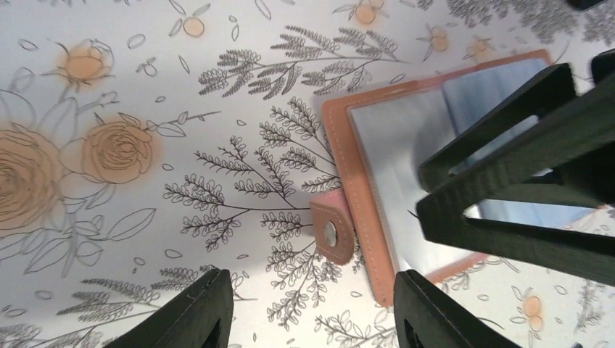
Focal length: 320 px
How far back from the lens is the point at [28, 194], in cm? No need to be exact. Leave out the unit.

12

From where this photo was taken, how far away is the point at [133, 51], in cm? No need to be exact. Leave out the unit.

14

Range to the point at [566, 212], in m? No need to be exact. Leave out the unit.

0.19

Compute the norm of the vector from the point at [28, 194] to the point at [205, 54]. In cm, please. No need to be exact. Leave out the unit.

9

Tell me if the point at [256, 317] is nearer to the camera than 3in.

nope

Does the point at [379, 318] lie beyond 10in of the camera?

nope

